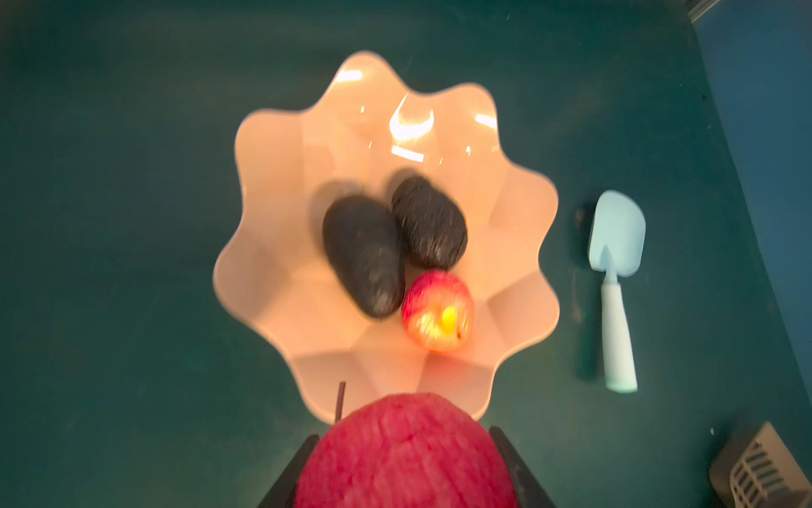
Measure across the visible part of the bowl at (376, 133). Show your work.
Physical size ≈ 23.0 cm
Edge pixels: (231, 239), (545, 234)
Size in the image = sqrt((545 - 231)^2 + (239 - 234)^2) = 314 px
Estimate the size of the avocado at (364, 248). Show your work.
Physical size ≈ 8.3 cm
Edge pixels: (347, 197), (387, 316)
Size in the image = sqrt((387 - 347)^2 + (316 - 197)^2) = 126 px
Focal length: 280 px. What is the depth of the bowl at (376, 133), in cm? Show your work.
Depth = focal length * physical size / size in the image = 280 * 23.0 / 314 = 20.5 cm
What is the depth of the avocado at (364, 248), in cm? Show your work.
Depth = focal length * physical size / size in the image = 280 * 8.3 / 126 = 18.4 cm
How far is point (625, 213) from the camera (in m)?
0.32
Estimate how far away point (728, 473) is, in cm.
31.0
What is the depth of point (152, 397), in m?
0.20
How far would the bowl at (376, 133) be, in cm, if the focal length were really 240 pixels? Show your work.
Depth = focal length * physical size / size in the image = 240 * 23.0 / 314 = 17.6 cm
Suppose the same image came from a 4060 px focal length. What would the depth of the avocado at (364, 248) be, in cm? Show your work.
Depth = focal length * physical size / size in the image = 4060 * 8.3 / 126 = 267.4 cm
